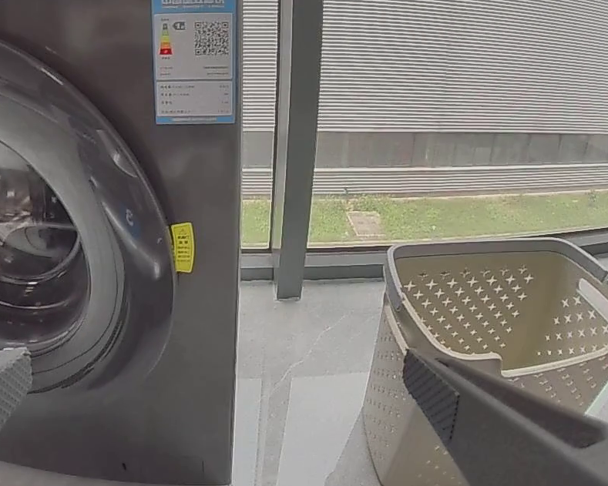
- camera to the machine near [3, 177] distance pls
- 0.371 meters
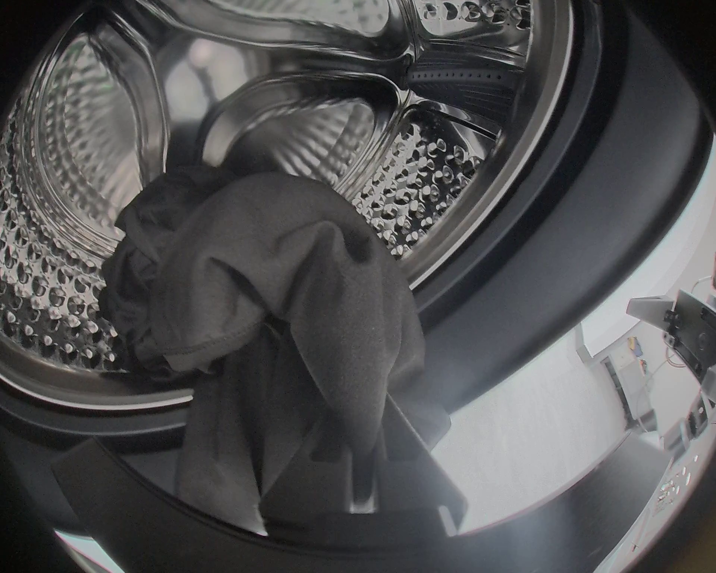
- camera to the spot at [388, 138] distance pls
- 0.249 meters
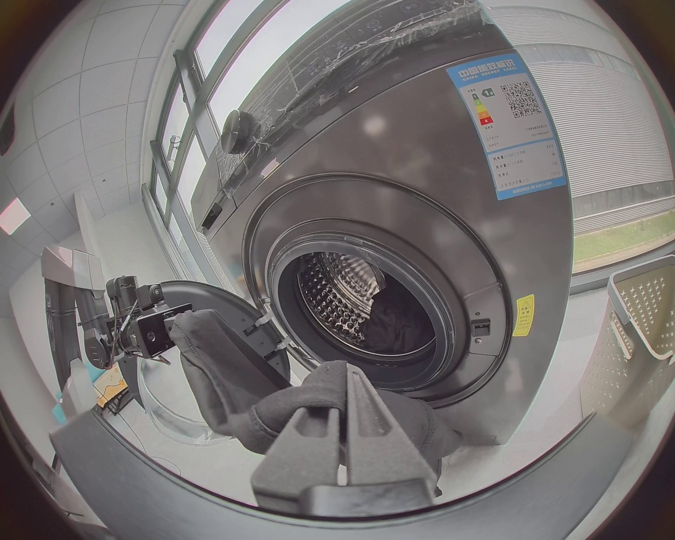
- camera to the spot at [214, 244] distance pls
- 0.380 meters
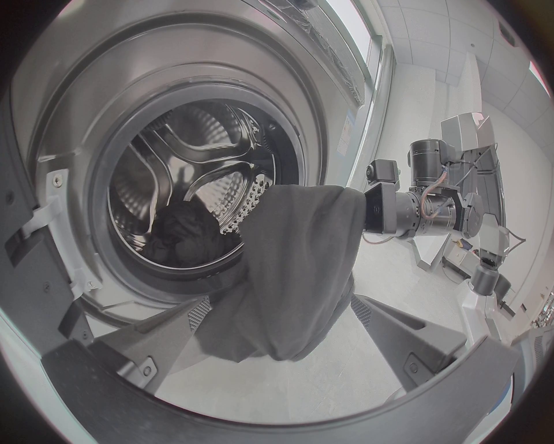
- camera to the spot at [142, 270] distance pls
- 0.165 meters
